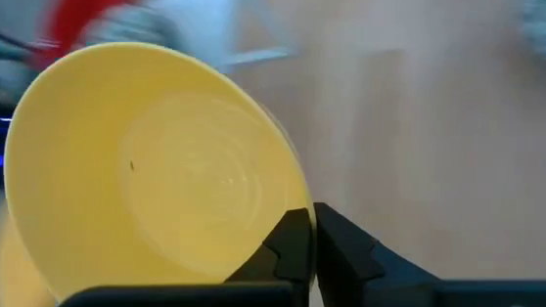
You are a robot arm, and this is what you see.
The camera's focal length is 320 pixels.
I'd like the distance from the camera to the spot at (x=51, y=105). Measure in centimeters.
13.9 centimetres.
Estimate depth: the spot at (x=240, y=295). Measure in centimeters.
3.5 centimetres.
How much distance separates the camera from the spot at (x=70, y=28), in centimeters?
34.8 centimetres.
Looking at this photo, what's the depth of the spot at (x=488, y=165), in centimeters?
27.2 centimetres.
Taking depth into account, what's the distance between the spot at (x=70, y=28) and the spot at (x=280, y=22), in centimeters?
24.7 centimetres.
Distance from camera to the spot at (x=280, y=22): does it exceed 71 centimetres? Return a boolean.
False
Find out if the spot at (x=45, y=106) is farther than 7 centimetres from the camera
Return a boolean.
True
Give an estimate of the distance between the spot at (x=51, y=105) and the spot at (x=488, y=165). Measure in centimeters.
31.6 centimetres.
